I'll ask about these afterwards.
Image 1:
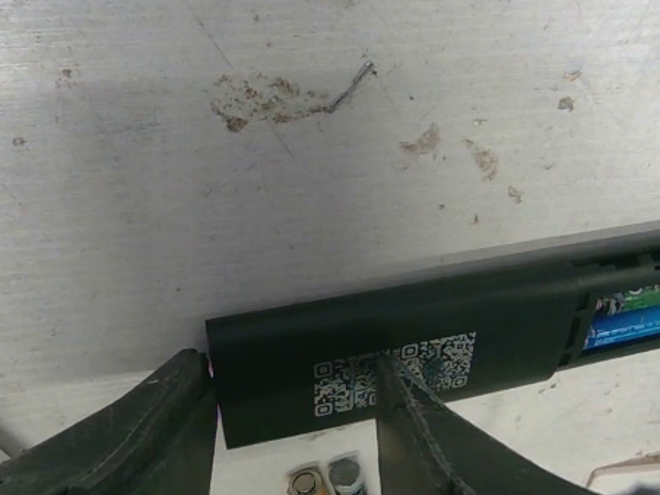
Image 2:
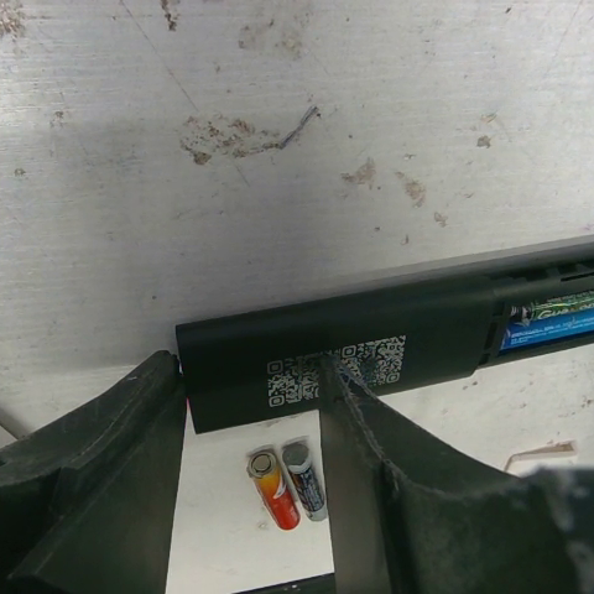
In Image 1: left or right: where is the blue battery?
right

